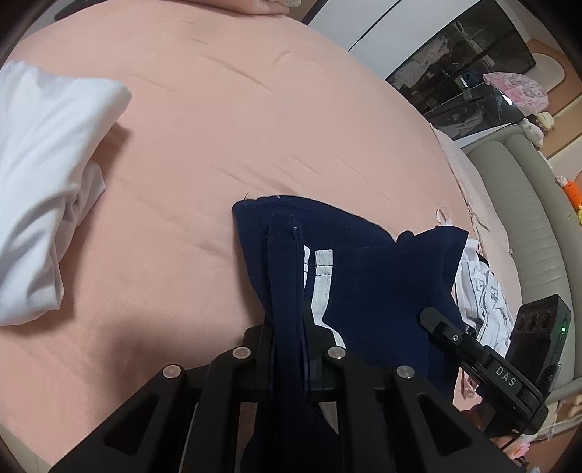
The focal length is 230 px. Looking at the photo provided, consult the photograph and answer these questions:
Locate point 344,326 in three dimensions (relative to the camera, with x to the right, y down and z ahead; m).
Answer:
(0.039, 0.064, 0.153)

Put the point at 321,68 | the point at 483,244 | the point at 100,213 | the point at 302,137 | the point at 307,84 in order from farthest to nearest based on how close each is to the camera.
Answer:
the point at 483,244 > the point at 321,68 > the point at 307,84 > the point at 302,137 > the point at 100,213

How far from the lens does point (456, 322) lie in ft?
0.557

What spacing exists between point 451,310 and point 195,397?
22.5 cm

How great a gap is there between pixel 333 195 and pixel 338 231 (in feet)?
0.202

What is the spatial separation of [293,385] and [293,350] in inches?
0.60

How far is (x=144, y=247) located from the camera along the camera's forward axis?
11.7 centimetres

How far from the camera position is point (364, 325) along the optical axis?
157 millimetres

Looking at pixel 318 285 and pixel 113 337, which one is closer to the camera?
pixel 113 337

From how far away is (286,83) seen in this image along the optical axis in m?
0.297

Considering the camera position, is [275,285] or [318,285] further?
[318,285]

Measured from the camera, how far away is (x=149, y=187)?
0.133 meters

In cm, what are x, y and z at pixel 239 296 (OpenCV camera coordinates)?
(-3.2, 3.7, 13.6)

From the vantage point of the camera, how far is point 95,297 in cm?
8.9

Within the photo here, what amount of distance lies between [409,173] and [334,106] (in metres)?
0.190

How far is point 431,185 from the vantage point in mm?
455

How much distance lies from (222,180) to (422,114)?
2163mm

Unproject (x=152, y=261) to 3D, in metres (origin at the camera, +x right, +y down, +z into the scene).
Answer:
(-0.082, 0.013, 0.117)

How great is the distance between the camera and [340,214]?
7.55 inches

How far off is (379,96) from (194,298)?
0.758 meters

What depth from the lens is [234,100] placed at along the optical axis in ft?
0.707

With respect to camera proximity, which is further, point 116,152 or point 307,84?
point 307,84

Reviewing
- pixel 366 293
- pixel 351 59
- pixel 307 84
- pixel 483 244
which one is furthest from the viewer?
pixel 351 59
